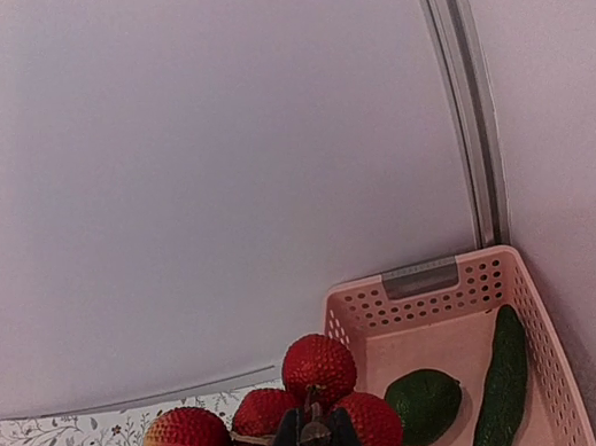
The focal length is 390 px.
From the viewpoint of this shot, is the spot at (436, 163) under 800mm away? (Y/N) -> Y
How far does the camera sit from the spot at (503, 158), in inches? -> 12.7
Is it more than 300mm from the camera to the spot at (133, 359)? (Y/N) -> Y
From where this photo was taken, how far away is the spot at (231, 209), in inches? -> 14.4
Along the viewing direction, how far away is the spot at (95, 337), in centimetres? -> 44.5
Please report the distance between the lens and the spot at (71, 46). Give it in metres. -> 0.273
